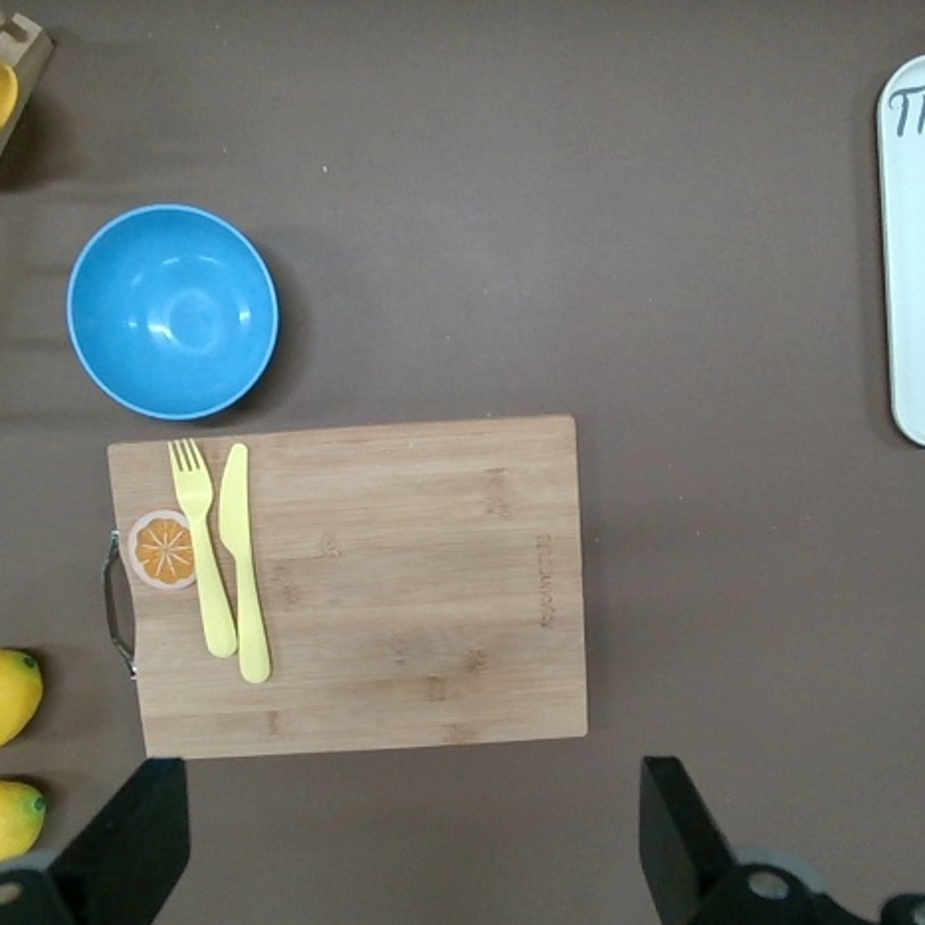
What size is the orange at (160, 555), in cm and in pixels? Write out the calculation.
Real size ~ 5.7 cm
Edges: (160, 510), (160, 589)
Apparent size = 589 - 510 = 79 px
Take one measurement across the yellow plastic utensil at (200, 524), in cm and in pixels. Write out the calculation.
Real size ~ 15.6 cm
Edges: (184, 441), (227, 654)
Apparent size = sqrt((227 - 184)**2 + (654 - 441)**2) = 217 px
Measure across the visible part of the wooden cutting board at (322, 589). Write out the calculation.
Real size ~ 32.3 cm
Edges: (133, 600), (582, 576)
Apparent size = sqrt((582 - 133)**2 + (600 - 576)**2) = 450 px
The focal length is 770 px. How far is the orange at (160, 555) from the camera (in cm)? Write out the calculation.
Distance = focal length * real size / apparent size = 770 * 5.7 / 79 = 55.6 cm
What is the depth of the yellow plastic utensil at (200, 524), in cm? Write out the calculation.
Distance = focal length * real size / apparent size = 770 * 15.6 / 217 = 55.4 cm
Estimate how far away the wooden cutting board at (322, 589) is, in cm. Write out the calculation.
Distance = focal length * real size / apparent size = 770 * 32.3 / 450 = 55.3 cm
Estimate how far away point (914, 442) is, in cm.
55.1
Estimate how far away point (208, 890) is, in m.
0.59
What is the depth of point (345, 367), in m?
0.54
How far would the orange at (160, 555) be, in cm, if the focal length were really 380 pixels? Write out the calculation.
Distance = focal length * real size / apparent size = 380 * 5.7 / 79 = 27.4 cm
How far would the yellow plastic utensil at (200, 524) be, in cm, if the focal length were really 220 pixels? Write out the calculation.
Distance = focal length * real size / apparent size = 220 * 15.6 / 217 = 15.8 cm
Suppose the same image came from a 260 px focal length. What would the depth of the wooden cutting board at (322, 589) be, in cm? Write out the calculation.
Distance = focal length * real size / apparent size = 260 * 32.3 / 450 = 18.7 cm
